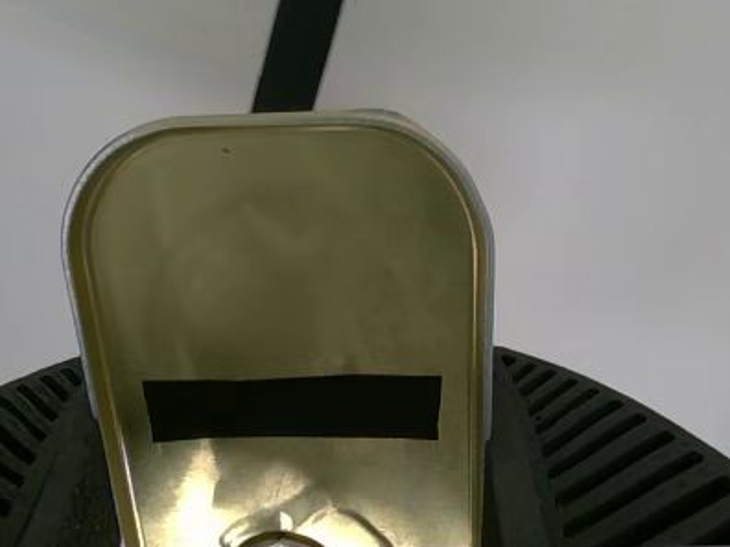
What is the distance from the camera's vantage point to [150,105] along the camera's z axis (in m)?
0.237

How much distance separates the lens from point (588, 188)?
0.247 metres

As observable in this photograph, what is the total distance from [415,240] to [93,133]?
7.01 inches

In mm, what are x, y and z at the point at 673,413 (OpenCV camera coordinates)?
(111, 50, 258)

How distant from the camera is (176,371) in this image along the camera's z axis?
9.8 centimetres

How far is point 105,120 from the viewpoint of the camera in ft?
0.778

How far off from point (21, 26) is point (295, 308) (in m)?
0.190

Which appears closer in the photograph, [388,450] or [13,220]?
[388,450]

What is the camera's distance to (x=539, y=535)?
7.5cm

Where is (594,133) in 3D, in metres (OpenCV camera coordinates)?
(0.076, -0.046, 0.245)

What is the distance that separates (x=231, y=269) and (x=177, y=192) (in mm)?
12

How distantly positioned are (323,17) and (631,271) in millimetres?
134

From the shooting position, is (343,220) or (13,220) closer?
(343,220)

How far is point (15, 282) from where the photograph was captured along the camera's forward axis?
0.791ft

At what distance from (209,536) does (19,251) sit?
17.2cm

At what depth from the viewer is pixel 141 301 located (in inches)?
3.76

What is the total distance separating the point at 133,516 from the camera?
0.102 m

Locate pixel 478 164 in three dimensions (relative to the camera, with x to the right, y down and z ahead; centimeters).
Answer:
(3.8, -3.6, 24.5)

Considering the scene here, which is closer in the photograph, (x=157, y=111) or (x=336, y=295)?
(x=336, y=295)

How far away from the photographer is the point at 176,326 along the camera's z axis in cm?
9.6
